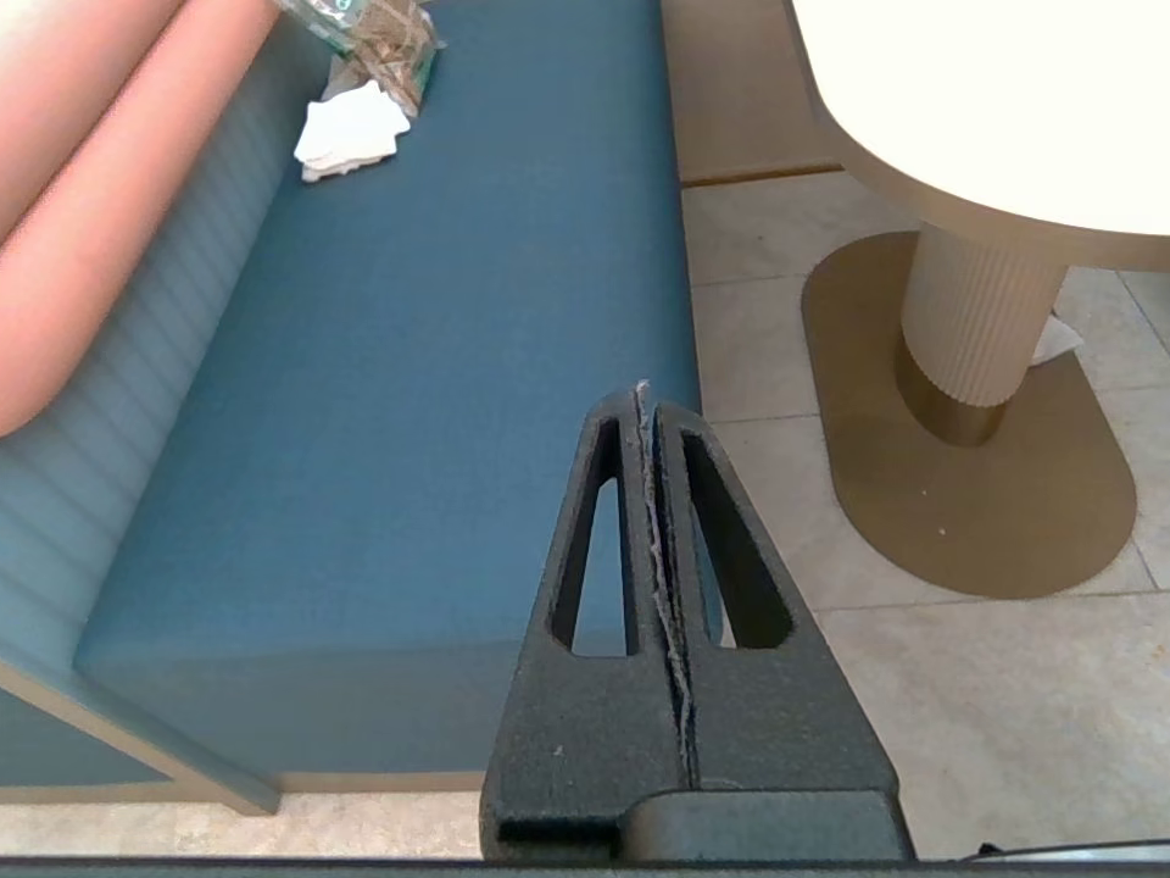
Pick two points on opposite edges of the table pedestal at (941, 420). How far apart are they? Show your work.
Real size ≈ 44.9 cm
Edge pixels: (828, 457), (1084, 375)
Size in the image = √((1084 − 828)² + (457 − 375)²) = 269 px
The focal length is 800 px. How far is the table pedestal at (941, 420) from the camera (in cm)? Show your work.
Depth = focal length × real size ÷ size in the image = 800 × 44.9 ÷ 269 = 133.5 cm
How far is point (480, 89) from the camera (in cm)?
113.1
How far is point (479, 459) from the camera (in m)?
0.696
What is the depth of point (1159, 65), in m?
0.403
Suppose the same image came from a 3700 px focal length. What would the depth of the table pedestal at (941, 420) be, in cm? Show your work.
Depth = focal length × real size ÷ size in the image = 3700 × 44.9 ÷ 269 = 617.6 cm
